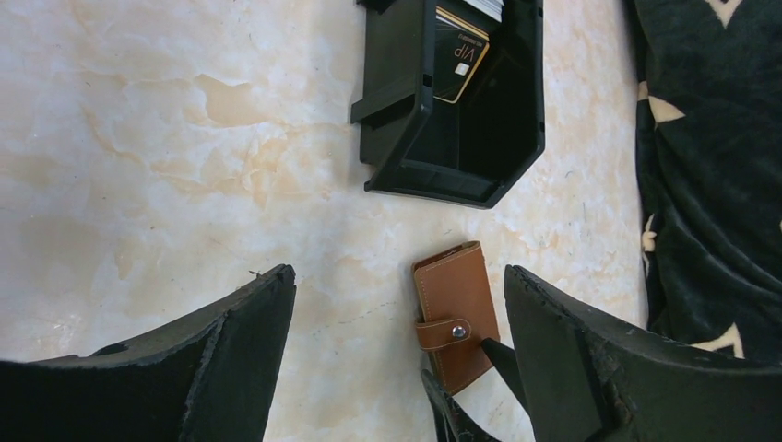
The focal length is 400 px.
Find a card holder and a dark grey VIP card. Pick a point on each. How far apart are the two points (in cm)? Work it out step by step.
Card holder: pixel (457, 324), depth ~ 29.4 cm
Dark grey VIP card: pixel (460, 45), depth ~ 30.0 cm
Gap in the image plane ~ 21.0 cm
Depth gap = 30.0 - 29.4 = 0.6 cm
Distance = sqrt(gap in the image plane**2 + depth gap**2) = sqrt(21.0**2 + 0.6**2) = 21.0 cm
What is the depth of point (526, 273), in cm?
12.9
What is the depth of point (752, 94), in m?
0.485
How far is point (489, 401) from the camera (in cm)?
35.5
